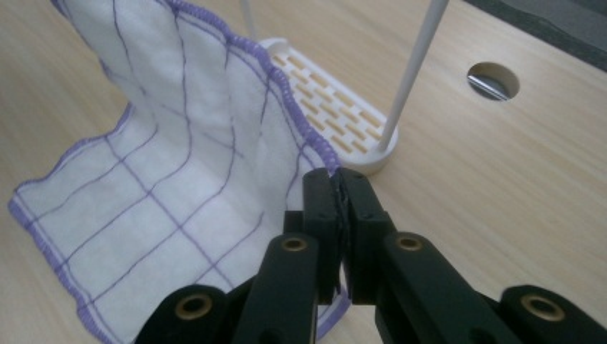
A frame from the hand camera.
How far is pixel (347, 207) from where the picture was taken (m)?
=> 0.089 meters
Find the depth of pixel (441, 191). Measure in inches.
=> 10.1 inches
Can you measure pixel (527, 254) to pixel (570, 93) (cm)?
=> 17.5 centimeters
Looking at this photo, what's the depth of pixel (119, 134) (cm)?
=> 28.8 centimeters
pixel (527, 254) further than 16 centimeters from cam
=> yes
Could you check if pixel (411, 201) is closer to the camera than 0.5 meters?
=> yes
